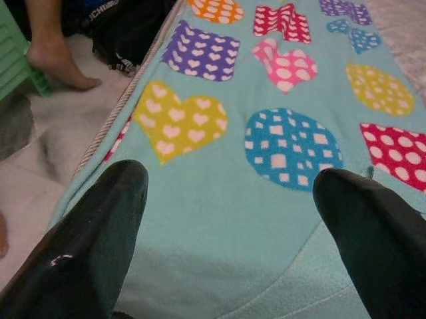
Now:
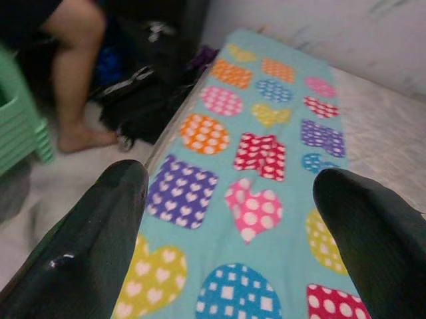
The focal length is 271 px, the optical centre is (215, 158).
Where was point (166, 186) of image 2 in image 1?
[185, 47]
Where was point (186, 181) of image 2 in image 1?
[205, 44]
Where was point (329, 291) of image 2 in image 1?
[384, 128]
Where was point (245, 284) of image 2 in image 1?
[294, 124]
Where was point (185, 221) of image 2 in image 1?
[213, 76]
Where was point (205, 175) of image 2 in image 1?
[225, 39]
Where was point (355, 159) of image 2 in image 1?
[383, 27]
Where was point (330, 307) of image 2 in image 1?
[388, 140]
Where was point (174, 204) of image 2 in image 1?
[198, 62]
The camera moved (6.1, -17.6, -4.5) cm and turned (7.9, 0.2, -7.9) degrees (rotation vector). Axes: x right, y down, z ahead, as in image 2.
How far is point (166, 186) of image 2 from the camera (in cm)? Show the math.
Match in image 1: (185, 47)
Lens distortion: small
Without the rotation = (185, 47) rotated by (-7.9, -0.2, 7.9) degrees = (198, 85)
Shift in y = 85 - 186 = -101 px
Pixels from centre = 85 - 158 = -73 px
Depth = (focal length * move down - pixels from centre * move ahead) / shift = (271 * (-17.6) - (-73) * (-4.5)) / (-101) = (-4769.6 - 328.5) / (-101) = -5098.1 / (-101) = 50.5 cm
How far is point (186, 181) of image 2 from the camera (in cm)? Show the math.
Match in image 1: (205, 44)
Lens distortion: small
Without the rotation = (205, 44) rotated by (-7.9, -0.2, 7.9) degrees = (217, 85)
Shift in y = 85 - 181 = -96 px
Pixels from centre = 85 - 158 = -73 px
Depth = (focal length * move down - pixels from centre * move ahead) / shift = (271 * (-17.6) - (-73) * (-4.5)) / (-96) = (-4769.6 - 328.5) / (-96) = -5098.1 / (-96) = 53.1 cm
